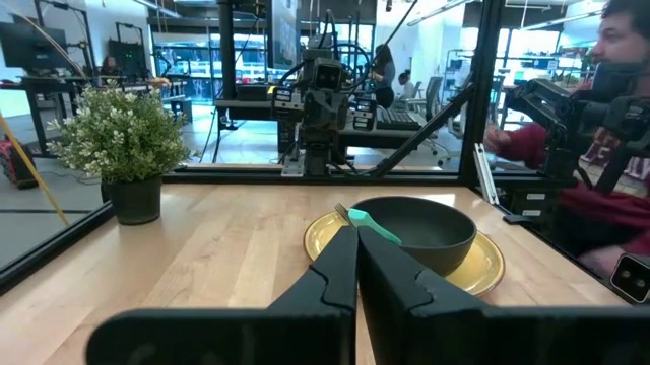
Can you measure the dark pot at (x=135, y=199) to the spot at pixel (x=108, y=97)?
~6.2 inches
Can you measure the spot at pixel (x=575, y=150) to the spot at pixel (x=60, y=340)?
~38.4 inches
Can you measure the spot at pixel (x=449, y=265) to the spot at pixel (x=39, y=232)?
~103.2 inches
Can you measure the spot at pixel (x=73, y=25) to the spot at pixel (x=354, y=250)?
~193.9 inches
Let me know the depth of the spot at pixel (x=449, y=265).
~14.0 inches
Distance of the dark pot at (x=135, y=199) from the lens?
~20.5 inches
